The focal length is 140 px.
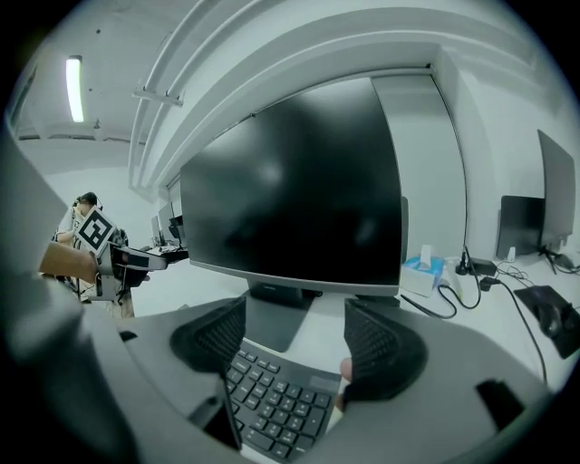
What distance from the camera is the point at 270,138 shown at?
0.203m

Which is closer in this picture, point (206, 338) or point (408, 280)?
point (206, 338)

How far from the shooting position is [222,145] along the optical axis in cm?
25.5

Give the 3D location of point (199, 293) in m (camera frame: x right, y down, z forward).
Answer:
(-0.333, 0.225, 0.415)

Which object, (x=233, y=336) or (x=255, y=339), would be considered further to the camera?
(x=255, y=339)

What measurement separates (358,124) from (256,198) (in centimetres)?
19.2

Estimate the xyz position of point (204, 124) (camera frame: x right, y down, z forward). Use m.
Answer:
(-0.763, -0.922, 0.892)

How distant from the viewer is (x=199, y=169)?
302 mm

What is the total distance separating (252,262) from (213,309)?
19.7 cm

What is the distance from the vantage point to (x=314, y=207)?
0.619ft

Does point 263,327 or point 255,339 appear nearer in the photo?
point 255,339

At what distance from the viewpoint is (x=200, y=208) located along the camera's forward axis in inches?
12.40

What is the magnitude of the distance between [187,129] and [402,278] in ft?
6.434

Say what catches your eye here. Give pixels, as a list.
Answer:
- keyboard (271, 401)

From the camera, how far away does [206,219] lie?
1.014ft

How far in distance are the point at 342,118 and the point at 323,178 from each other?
3.64 inches

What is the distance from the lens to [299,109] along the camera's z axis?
0.175 m

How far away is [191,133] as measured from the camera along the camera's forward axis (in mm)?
1011
